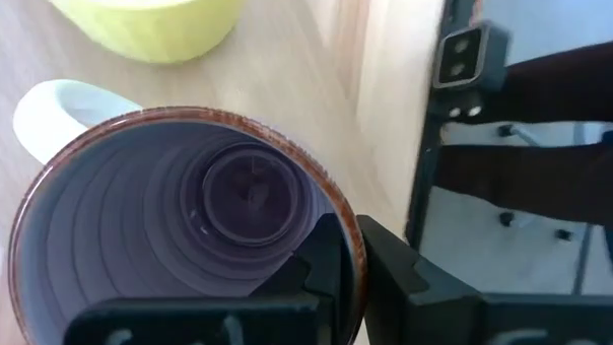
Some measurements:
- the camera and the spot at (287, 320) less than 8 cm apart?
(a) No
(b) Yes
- b
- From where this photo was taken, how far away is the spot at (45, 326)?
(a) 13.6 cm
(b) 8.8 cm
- b
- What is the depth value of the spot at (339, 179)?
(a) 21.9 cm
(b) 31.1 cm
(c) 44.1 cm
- a
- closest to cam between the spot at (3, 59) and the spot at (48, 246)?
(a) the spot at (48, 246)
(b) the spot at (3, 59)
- a
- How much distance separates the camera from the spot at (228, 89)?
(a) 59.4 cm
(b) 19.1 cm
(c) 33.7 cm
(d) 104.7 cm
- b
